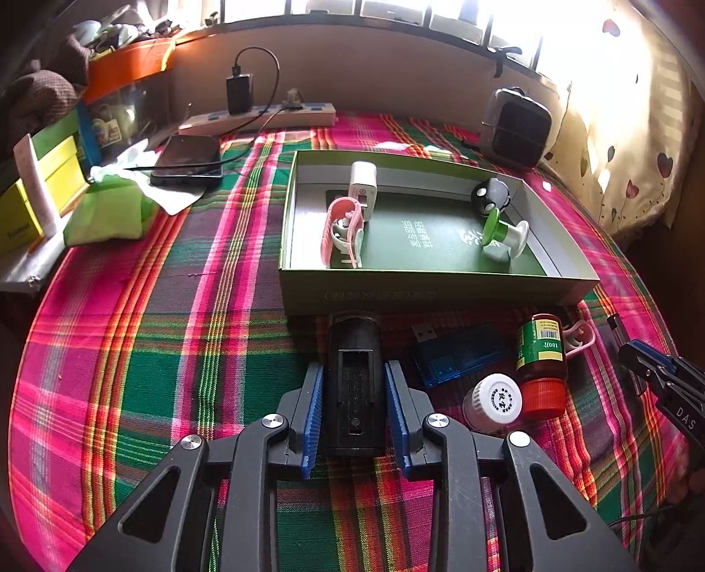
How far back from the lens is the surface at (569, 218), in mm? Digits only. 293
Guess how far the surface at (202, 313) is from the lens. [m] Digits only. 0.141
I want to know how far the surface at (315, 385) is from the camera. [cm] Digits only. 9.9
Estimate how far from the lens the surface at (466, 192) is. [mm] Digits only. 245
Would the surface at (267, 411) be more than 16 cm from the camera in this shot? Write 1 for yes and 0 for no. 0
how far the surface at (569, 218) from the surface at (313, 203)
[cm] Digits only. 36.5
